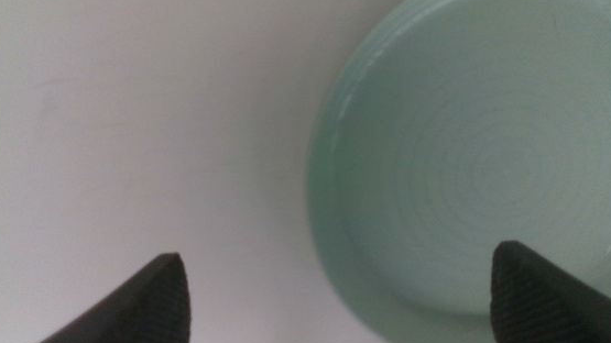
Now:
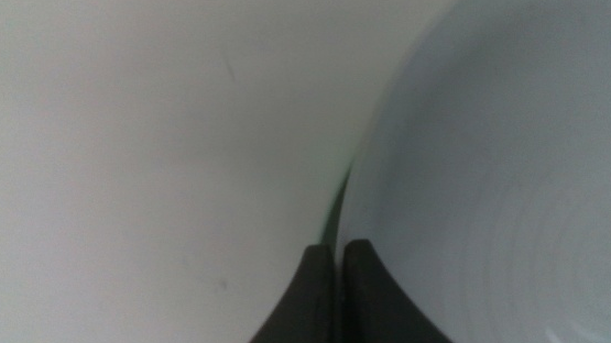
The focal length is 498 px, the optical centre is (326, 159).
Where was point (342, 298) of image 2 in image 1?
on the gripper
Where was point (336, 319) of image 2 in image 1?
on the gripper
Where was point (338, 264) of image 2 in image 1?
on the gripper
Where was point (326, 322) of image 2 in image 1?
on the gripper
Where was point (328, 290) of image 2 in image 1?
on the gripper
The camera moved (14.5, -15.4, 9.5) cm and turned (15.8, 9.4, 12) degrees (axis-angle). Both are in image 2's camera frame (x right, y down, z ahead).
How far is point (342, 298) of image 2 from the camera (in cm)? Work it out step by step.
In image 1: it moves with the camera, so can't triangulate
Depth by eye ≈ 11.0 cm
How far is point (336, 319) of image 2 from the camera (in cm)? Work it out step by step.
In image 1: it moves with the camera, so can't triangulate
Depth by eye ≈ 10.7 cm
